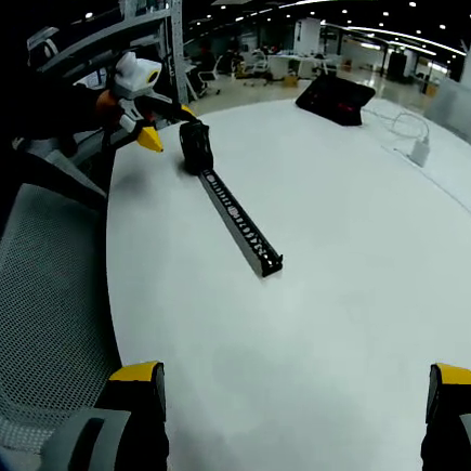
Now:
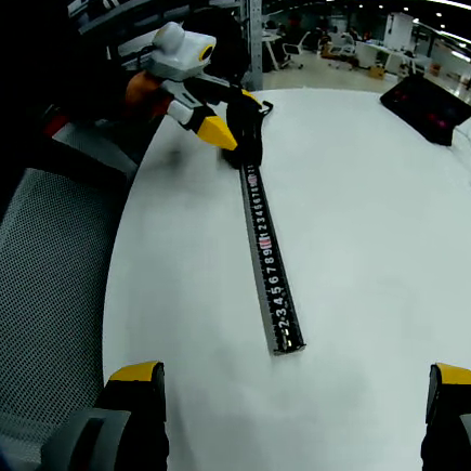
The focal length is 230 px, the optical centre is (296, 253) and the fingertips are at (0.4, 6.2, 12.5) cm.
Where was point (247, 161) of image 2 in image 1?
[202, 168]
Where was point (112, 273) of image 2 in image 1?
[110, 278]
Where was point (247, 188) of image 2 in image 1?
[210, 186]
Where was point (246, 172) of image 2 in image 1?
[204, 175]
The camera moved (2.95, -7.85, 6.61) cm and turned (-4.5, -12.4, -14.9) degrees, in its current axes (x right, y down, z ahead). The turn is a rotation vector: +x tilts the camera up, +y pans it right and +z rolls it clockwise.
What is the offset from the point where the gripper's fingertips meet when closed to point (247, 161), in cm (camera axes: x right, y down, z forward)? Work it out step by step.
Same point in image 1: (202, 168)
Lens distortion: too large to triangulate
Depth by eye ≈ 28.3 cm
Right of the camera ≈ -6.5 cm
Down from the camera ≈ -12.2 cm
Offset = (right, down, depth) - fingertips = (-6.5, -12.2, 28.3) - (0.4, 6.2, 12.5) = (-6.9, -18.4, 15.8) cm
Between the fingers? no
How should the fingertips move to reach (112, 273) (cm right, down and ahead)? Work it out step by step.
Same point in image 1: (110, 278)
Lens distortion: significant, but it mostly cancels in the depth
Corrected for the turn = (110, 278) rotated by (4.5, 12.4, 14.9) degrees = (182, 222)
Parallax in x = 182 - 112 = 70 px
Pixels from centre = 182 - 296 = -114 px
Depth = (focal length · move right - pixels from centre · move ahead) / parallax = (230 · 2.95 - (-114) · 6.61) / 70 = (678.5 - (-753.54)) / 70 = 1432.04 / 70 = 20.5 cm
Right of the camera ≈ -21.7 cm
Down from the camera ≈ 2.3 cm
Offset = (right, down, depth) - fingertips = (-21.7, 2.3, 20.5) - (0.4, 6.2, 12.5) = (-22.1, -3.9, 8.0) cm
Between the fingers? no
